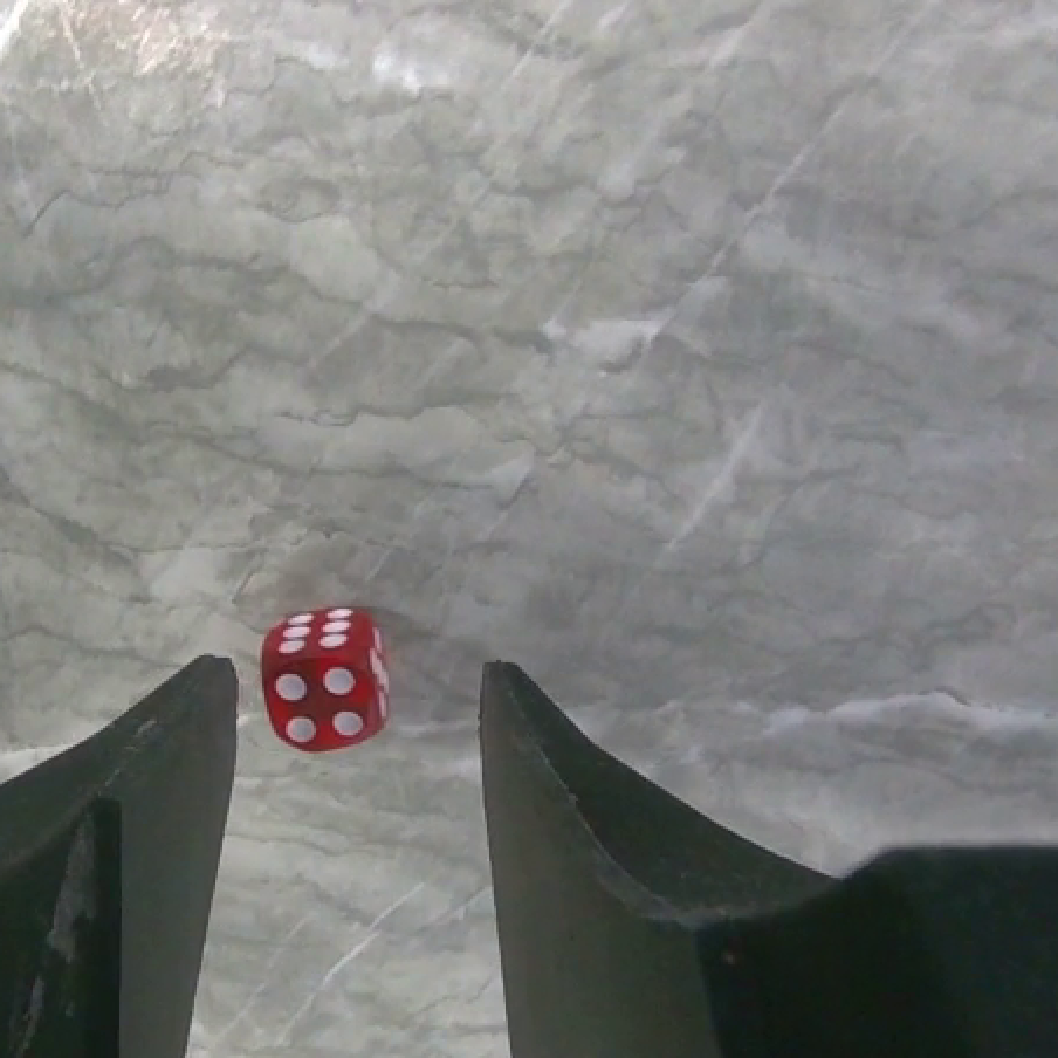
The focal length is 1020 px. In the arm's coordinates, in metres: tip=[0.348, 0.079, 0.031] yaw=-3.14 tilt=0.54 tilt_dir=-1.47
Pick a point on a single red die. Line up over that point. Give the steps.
Single red die: pixel (328, 675)
Where the gripper would land: (355, 667)
Gap right in the image ≈ -0.004 m
Gap up in the image ≈ -0.001 m
Image right, in the arm's axes = (cos(yaw), sin(yaw)) = (cos(-3.14), sin(-3.14)) = (-1.000, -0.002)
Image up, in the arm's axes = (-sin(yaw), cos(yaw)) = (0.002, -1.000)
Move = gap right · image right + gap up · image up = -0.004 · (-1.000, -0.002) + (-0.001) · (0.002, -1.000) = (0.004, 0.001) m
Target = tip + move = (0.348, 0.079) + (0.004, 0.001) = (0.352, 0.080) m
Length of the move = √(0.004² + 0.001²) = 0.004 m
Already lined up (within 0.02 m)? 0.004 < 0.02, so yes
